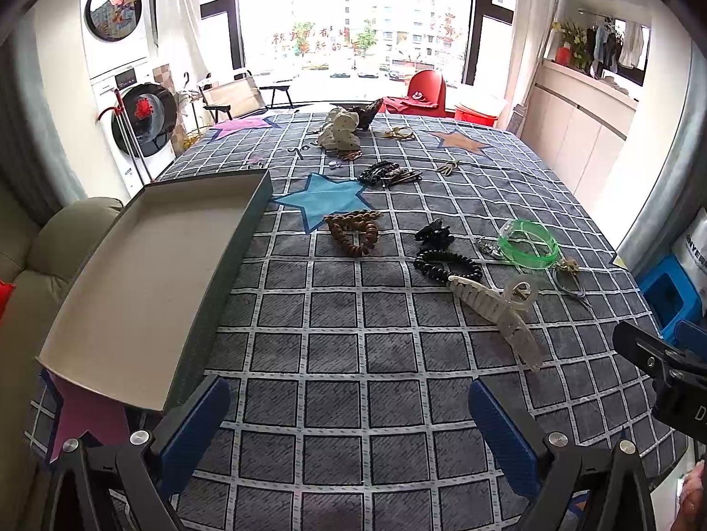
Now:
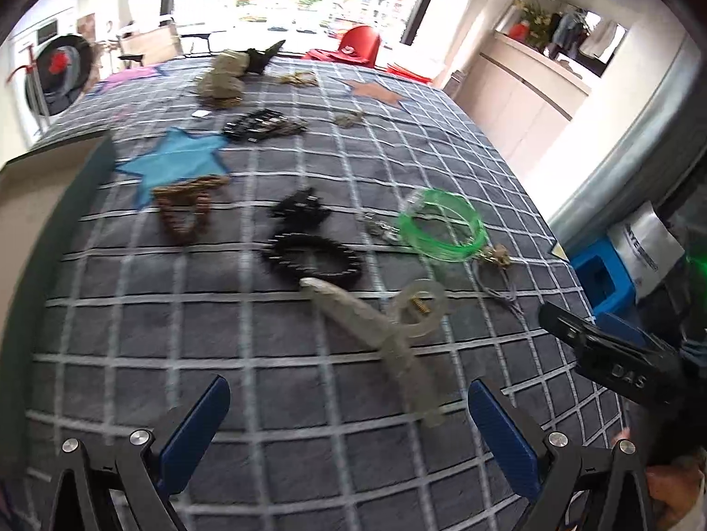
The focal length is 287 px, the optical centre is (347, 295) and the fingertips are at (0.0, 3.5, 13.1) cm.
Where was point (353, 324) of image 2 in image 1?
[481, 306]
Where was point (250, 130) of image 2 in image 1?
[380, 178]
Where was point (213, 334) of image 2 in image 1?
[389, 312]
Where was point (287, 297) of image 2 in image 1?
[436, 290]
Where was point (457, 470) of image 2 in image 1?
[554, 408]
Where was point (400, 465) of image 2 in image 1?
[516, 400]
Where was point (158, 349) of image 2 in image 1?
[346, 322]
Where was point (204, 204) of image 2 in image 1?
[373, 229]
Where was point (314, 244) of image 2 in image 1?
[448, 258]
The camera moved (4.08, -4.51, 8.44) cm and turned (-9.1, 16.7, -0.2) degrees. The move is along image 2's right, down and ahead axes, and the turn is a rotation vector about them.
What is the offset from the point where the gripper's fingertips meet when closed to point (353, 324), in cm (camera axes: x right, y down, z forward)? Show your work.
Match in image 1: (481, 306)
Lens distortion: small
With the camera's turn undone = (481, 306) rotated by (9.1, -16.7, 0.2) degrees = (389, 261)
Disparity in y = 261 - 324 = -63 px
Pixels from centre = 261 - 295 = -34 px
Depth = (focal length · move down - pixels from centre · move ahead) / disparity = (287 · (-4.51) - (-34) · 8.44) / (-63) = (-1294.37 - (-286.96)) / (-63) = -1007.41 / (-63) = 16.0 cm
Right of the camera = (x - centre x) · depth / focal length = (353 - 347) · 16.0 / 287 = 0.3 cm
Down from the camera = (y - centre y) · depth / focal length = (324 - 295) · 16.0 / 287 = 1.6 cm
From the fingertips = (right, down, depth) - fingertips = (0.3, 1.6, 16.0) - (0.0, 3.5, 13.1) = (0.3, -1.9, 2.9) cm
Is that point where the fingertips would close? no
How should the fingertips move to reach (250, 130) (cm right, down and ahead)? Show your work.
Match in image 1: (380, 178)
Lens distortion: too large to triangulate
Estimated depth ≈ 23.7 cm
Right of the camera ≈ -9.5 cm
Down from the camera ≈ -16.3 cm
From the fingertips = (right, down, depth) - fingertips = (-9.5, -16.3, 23.7) - (0.0, 3.5, 13.1) = (-9.5, -19.8, 10.6) cm
Is that point where the fingertips would close? no
